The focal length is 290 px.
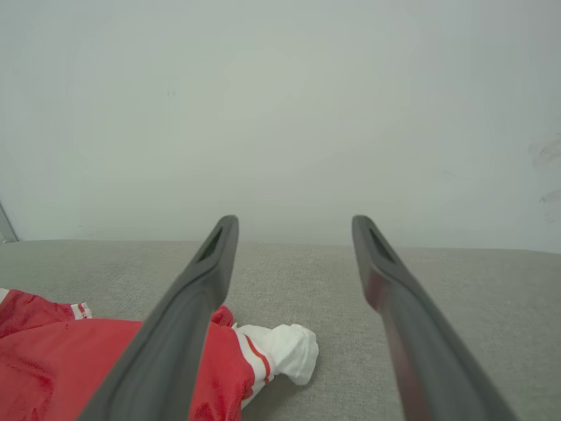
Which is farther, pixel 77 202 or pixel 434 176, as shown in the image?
pixel 77 202

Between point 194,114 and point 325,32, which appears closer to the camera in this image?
point 325,32

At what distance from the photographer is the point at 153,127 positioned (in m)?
0.631

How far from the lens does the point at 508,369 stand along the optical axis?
223 millimetres

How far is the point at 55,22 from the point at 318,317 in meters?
0.781

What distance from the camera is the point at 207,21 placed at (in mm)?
529

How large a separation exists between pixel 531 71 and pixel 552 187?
223 mm

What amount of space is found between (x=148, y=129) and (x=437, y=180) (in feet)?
2.038

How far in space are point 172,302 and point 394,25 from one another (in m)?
0.565

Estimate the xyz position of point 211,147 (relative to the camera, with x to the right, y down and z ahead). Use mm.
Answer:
(-148, -138, 620)

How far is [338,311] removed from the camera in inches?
11.85

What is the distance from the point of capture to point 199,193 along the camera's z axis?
0.669 m

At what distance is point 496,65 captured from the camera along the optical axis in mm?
455

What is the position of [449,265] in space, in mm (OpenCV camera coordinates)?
(228, 74, 374)

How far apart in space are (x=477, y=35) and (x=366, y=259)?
55.9 cm

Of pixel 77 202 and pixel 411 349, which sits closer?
pixel 411 349

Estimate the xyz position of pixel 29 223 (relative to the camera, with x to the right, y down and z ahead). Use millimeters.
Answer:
(-732, 37, 832)

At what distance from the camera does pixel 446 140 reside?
0.517 meters

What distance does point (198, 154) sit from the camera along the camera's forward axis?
633mm

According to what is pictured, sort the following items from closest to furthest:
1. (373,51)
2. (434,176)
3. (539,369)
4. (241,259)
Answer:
(539,369) < (241,259) < (373,51) < (434,176)

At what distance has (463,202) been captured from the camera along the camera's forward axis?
0.552 metres

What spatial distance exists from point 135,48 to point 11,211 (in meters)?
0.647

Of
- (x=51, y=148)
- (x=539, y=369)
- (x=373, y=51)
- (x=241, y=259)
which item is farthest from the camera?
(x=51, y=148)
